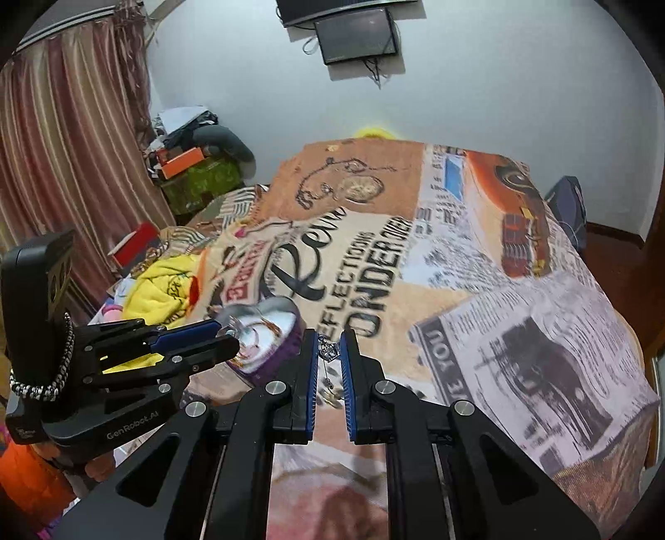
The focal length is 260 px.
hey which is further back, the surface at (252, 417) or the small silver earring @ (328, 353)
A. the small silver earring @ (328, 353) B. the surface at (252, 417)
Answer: A.
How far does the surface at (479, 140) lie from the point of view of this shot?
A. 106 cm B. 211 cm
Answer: A.
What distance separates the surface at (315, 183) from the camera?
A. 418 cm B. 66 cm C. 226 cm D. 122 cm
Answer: B.
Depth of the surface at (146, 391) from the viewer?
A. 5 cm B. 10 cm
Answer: B.
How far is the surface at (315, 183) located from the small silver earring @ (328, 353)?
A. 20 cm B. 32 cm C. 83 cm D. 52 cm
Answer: D.
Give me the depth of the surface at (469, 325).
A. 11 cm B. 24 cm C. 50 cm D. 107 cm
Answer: B.
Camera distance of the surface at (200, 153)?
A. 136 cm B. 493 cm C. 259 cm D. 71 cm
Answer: A.
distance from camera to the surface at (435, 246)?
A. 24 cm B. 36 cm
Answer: B.
